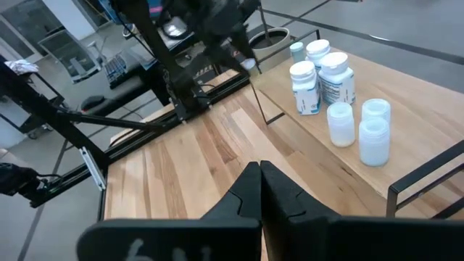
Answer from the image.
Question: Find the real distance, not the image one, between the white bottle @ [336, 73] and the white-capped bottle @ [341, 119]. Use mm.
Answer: 89

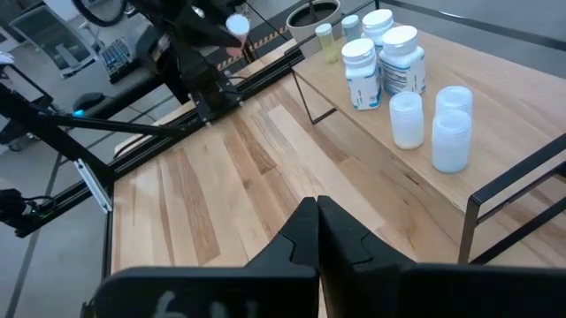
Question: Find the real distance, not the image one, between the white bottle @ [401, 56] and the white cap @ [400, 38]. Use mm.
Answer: 20

